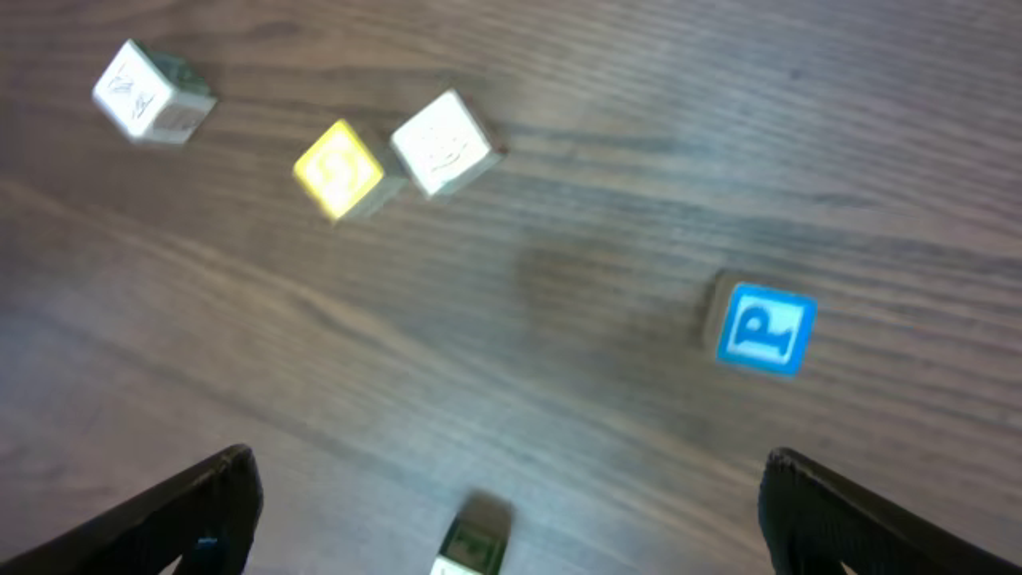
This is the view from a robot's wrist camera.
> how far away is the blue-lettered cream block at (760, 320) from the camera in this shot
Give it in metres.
0.187 m
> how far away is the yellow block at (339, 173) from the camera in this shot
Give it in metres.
0.211 m
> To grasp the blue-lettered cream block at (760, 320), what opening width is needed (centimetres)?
4.0 cm
